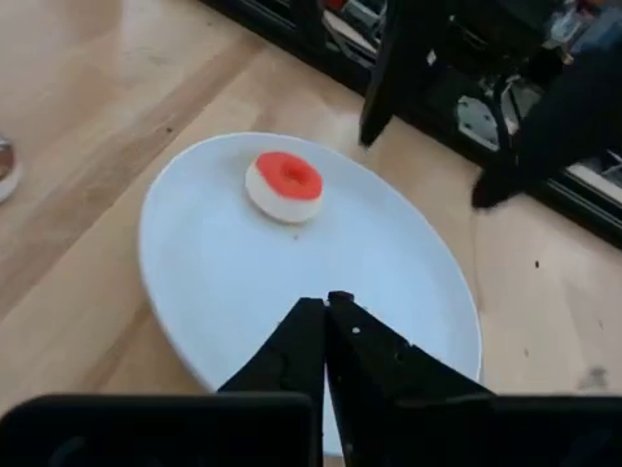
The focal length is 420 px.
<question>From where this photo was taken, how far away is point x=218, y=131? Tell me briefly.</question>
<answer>The photo places point x=218, y=131 at a depth of 28.1 cm.</answer>
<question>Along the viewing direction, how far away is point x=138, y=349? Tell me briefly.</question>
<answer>The z-distance from the camera to point x=138, y=349 is 16.5 cm.</answer>
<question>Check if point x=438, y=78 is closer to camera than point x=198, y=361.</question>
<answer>no</answer>
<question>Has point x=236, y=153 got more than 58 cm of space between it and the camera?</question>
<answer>no</answer>
